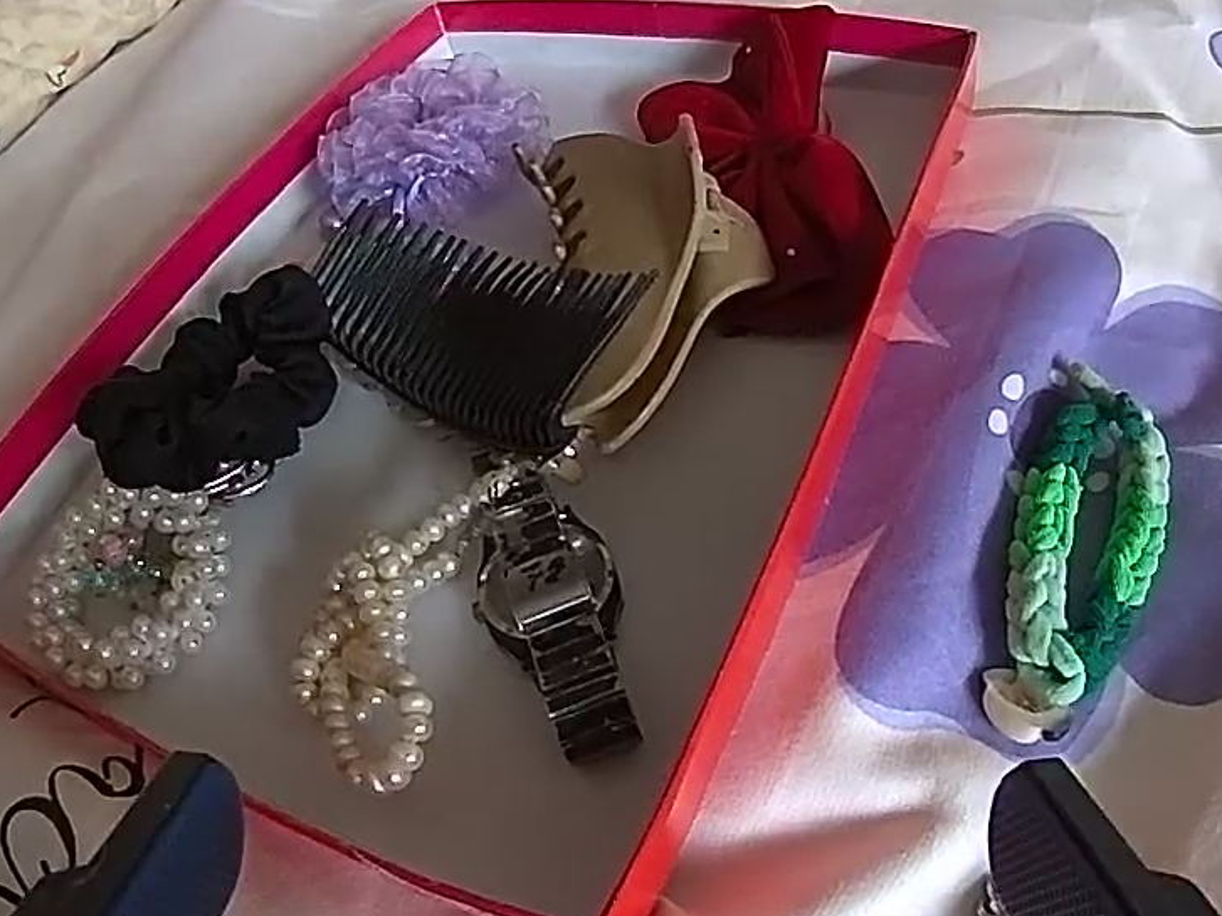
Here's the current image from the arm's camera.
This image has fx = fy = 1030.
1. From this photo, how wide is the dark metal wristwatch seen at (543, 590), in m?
I'd put it at 0.027 meters.
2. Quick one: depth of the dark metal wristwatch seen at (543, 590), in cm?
The depth is 20.9 centimeters.
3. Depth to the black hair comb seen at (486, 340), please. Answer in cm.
Close to 24.9 centimeters.
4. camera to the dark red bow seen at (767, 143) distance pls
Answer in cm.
Estimated at 28.3 centimeters.
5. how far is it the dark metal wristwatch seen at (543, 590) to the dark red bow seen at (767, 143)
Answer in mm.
Estimated: 152 millimeters.
